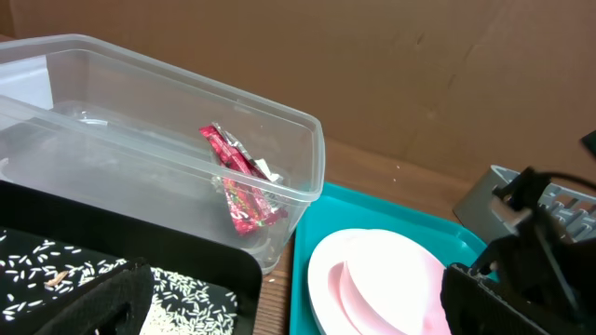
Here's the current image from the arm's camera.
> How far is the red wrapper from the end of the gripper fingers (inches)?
6.4 inches.
